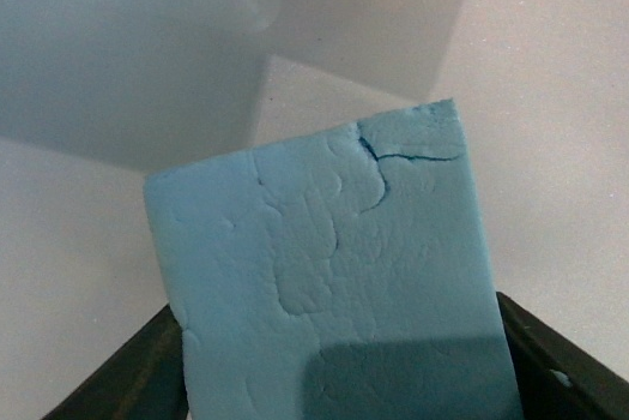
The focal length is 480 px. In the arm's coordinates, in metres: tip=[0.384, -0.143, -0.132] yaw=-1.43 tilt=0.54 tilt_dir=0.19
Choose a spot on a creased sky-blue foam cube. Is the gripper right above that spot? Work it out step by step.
Creased sky-blue foam cube: pixel (331, 271)
Where the gripper would land: (335, 306)
Offset right in the picture ≈ -0.003 m
Offset up in the picture ≈ 0.009 m
Picture right, in the arm's axes = (cos(yaw), sin(yaw)) = (cos(-1.43), sin(-1.43)) = (0.140, -0.990)
Picture up, in the arm's axes = (-sin(yaw), cos(yaw)) = (0.990, 0.140)
Move = offset right * picture right + offset up * picture up = -0.003 * (0.140, -0.990) + 0.009 * (0.990, 0.140) = (0.008, 0.004) m
New position = tip + move = (0.384, -0.143) + (0.008, 0.004) = (0.392, -0.139) m
Length of the move = sqrt(0.008^2 + 0.004^2) = 0.009 m
Lined up (within 0.02 m)? 0.009 < 0.02, so yes
